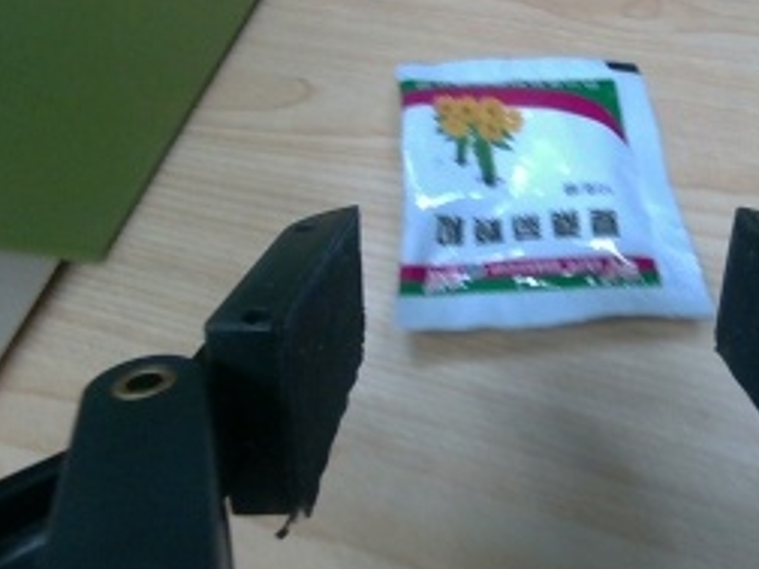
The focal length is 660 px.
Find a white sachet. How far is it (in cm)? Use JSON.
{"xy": [534, 191], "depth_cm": 15.9}
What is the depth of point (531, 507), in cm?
12.9
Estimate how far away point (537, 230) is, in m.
0.154
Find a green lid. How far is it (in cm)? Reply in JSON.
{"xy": [22, 34], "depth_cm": 13.1}
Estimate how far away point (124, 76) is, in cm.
16.1
